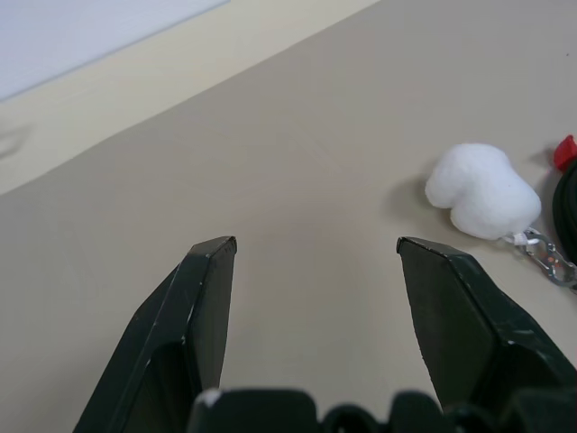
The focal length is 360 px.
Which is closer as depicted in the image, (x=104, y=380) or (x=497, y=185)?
(x=104, y=380)

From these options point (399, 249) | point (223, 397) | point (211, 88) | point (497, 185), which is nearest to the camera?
point (223, 397)

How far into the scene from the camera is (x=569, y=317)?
177 millimetres

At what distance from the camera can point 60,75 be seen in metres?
0.40

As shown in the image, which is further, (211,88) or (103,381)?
(211,88)

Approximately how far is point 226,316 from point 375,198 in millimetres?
168

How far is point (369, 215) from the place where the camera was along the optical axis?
0.730 ft

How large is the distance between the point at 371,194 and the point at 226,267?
0.545ft

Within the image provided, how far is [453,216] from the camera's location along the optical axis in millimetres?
208

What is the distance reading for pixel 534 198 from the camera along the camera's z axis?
196 mm

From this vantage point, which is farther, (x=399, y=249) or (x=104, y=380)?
(x=399, y=249)

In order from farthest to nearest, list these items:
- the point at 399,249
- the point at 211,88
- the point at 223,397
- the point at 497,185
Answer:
the point at 211,88
the point at 497,185
the point at 399,249
the point at 223,397

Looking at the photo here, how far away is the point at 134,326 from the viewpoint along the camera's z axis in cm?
6.3

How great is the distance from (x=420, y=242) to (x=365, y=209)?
132 millimetres

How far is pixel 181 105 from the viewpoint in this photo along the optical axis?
33.2 centimetres

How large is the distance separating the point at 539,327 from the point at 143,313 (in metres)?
0.07

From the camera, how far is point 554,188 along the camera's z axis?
0.22 m

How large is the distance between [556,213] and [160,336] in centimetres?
23.1

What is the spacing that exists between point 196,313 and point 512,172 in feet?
0.66

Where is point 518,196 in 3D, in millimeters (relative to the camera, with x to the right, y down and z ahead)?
(126, -12, 192)

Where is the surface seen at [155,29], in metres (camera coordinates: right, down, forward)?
(-0.165, -0.235, 0.436)

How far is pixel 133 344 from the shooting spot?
0.06 m

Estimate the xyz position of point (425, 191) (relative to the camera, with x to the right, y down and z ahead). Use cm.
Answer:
(8.5, -1.6, 21.9)
